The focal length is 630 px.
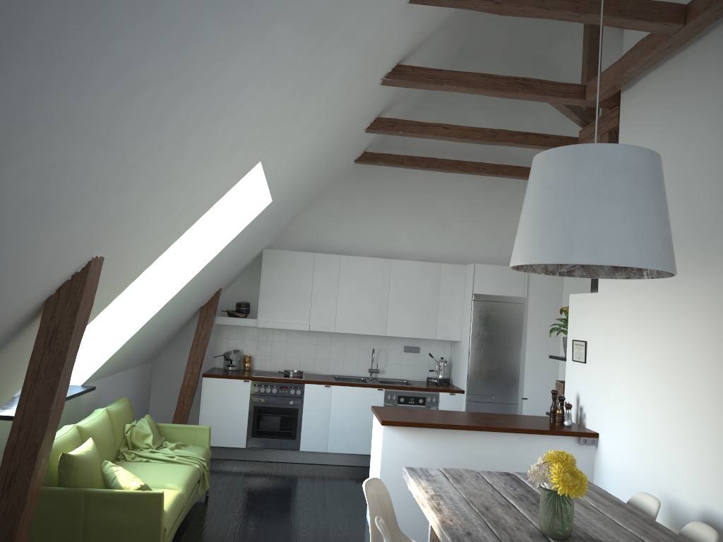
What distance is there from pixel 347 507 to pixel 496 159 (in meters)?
4.73

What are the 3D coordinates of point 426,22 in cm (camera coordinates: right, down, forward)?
(47, -178, 448)

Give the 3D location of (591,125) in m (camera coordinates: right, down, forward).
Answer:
(1.98, -1.26, 5.40)

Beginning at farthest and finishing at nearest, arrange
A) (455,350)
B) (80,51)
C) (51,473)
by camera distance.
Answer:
(455,350) > (51,473) > (80,51)

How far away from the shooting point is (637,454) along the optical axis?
4.23 meters

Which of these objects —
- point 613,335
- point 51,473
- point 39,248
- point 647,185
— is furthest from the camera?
point 613,335

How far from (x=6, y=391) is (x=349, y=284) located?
431cm

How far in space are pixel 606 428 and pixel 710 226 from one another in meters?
1.78

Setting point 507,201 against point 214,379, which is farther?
point 507,201

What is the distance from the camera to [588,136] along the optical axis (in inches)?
214

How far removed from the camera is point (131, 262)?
339 cm

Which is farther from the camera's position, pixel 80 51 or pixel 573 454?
pixel 573 454

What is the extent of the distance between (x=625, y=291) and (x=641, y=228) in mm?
2261

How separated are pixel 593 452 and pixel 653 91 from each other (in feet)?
8.89

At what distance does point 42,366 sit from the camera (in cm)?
275

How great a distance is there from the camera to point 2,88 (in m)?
1.42

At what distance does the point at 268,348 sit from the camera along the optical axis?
25.0 feet

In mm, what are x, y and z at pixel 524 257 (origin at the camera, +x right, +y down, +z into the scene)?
(694, -56, 2669)

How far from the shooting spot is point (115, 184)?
2.37 meters

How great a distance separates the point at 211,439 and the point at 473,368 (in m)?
2.99

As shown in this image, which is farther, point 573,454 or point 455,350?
point 455,350

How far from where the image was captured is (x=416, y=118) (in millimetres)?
7987

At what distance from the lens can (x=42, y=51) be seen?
1429mm
